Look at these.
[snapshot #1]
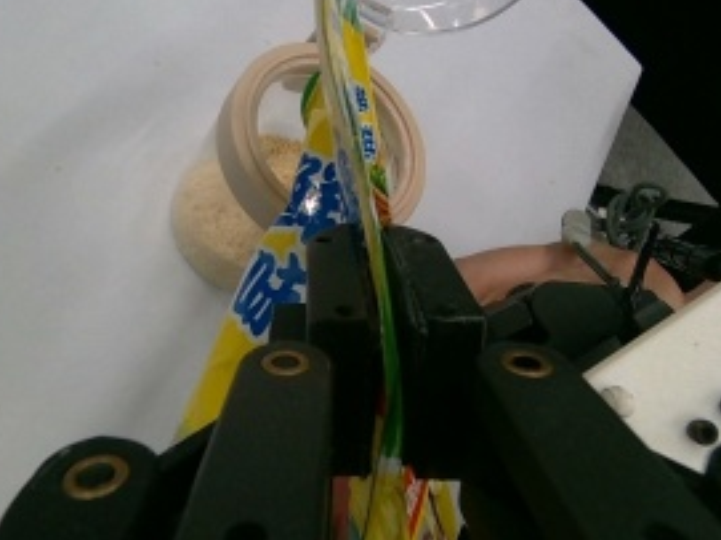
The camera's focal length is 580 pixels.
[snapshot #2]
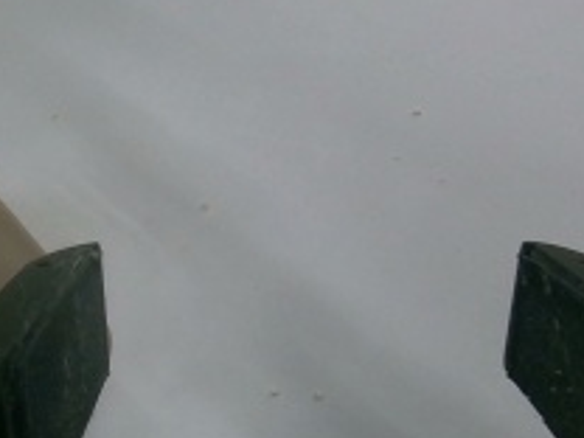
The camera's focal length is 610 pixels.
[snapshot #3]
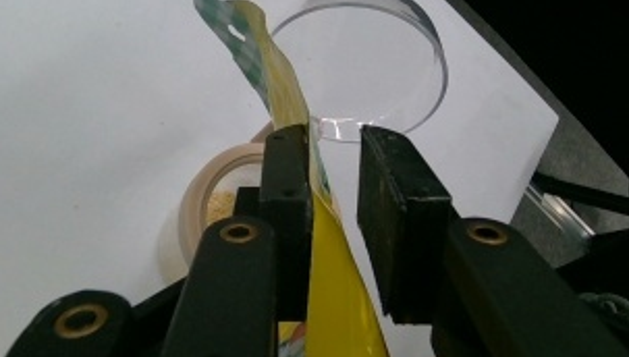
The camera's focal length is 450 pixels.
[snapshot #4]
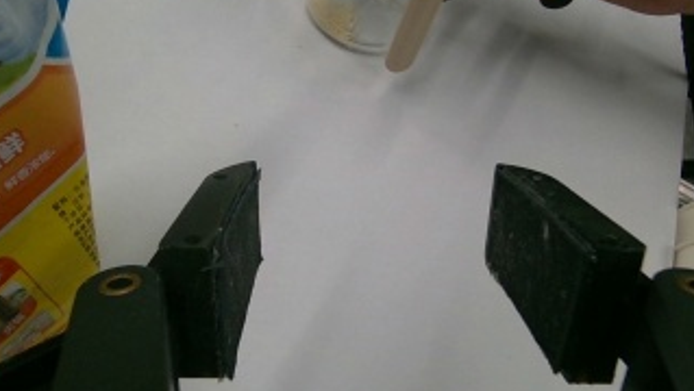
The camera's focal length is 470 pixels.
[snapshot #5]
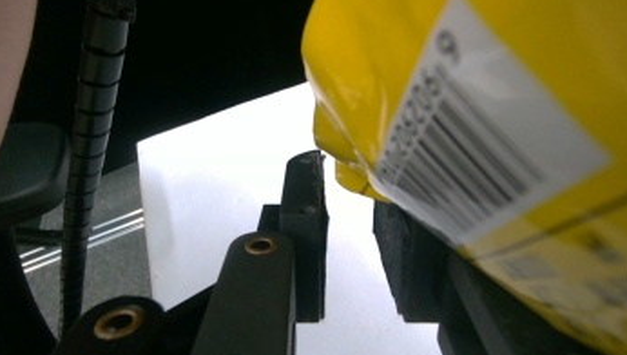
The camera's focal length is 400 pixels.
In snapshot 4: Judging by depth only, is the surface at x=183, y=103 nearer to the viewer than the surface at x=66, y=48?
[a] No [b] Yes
a
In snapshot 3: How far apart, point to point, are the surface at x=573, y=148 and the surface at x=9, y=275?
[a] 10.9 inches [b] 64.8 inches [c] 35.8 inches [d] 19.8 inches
b
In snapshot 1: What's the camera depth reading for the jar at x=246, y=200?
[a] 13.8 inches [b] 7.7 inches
b
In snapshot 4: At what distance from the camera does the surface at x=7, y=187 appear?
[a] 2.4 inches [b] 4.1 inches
b
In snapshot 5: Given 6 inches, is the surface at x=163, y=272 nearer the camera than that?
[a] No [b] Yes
a
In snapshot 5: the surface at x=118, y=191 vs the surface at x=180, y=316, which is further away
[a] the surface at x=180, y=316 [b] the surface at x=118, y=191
b
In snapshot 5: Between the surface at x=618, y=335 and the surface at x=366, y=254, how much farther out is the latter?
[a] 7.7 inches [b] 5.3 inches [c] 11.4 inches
a
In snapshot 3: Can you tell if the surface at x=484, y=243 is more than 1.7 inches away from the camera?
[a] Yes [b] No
a
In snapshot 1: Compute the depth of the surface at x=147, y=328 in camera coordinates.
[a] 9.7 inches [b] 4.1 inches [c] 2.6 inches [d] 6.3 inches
a
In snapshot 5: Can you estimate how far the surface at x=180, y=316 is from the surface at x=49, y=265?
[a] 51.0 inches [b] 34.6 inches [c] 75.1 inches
a
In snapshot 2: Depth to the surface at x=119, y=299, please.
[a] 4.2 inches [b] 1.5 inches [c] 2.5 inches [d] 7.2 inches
d
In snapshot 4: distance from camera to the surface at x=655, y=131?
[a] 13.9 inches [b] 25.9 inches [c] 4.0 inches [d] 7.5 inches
a
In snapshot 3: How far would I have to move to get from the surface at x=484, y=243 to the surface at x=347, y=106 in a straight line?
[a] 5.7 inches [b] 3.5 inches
a
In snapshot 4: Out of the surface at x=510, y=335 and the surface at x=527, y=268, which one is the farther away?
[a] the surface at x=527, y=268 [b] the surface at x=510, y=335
b
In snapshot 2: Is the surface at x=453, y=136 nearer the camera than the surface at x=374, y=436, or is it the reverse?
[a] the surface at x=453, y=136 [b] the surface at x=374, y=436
b
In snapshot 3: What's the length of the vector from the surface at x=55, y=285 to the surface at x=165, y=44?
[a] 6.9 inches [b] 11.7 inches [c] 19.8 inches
a
